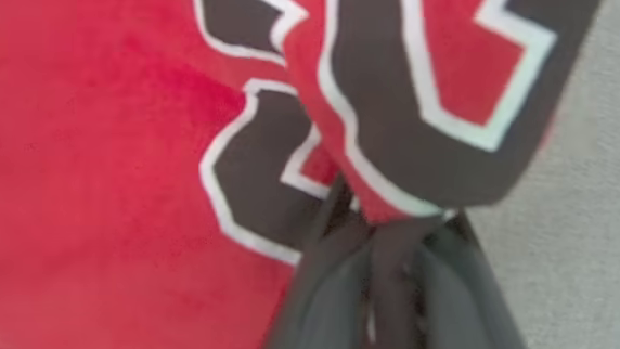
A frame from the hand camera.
Not the pixel distance, the real one: how far is the spot at pixel (111, 36) from the spot at pixel (560, 320)? No need to be exact.
Answer: 21 centimeters
I want to know how far the spot at pixel (184, 337) is from the spot at pixel (176, 99). No need to be exact.
Answer: 7 centimeters
Who is nearer to the camera, the spot at pixel (560, 320) or the spot at pixel (68, 335)?
Answer: the spot at pixel (68, 335)
How far is the spot at pixel (184, 337) from where the picture was taken? No need to be exact.
Answer: 17 centimeters
Is the spot at pixel (176, 99) in excess of 8.4 centimeters from the lens? Reply YES or NO.
Answer: YES
Depth of the spot at pixel (181, 202) from the viewer? No need to be exact.
Answer: 16 centimeters
At what distance from the camera does the spot at pixel (111, 36) appear? No need to be exact.
Answer: 16 centimeters
Quick one: depth of the spot at pixel (26, 75)? No need to be exact.
Answer: 17 centimeters
